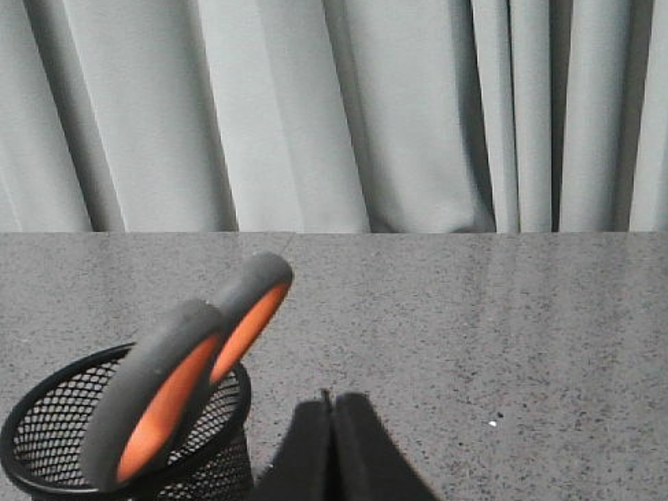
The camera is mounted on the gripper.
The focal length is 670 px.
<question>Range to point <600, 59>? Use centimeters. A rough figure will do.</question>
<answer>54 centimeters</answer>
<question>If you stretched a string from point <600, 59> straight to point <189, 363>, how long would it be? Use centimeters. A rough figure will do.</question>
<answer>49 centimeters</answer>
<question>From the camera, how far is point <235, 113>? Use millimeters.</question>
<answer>605 millimeters</answer>
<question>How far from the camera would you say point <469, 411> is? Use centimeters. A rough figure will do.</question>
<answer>37 centimeters</answer>
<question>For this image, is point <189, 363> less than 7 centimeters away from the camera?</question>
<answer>no</answer>
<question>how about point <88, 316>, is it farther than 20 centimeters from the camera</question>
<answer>yes</answer>
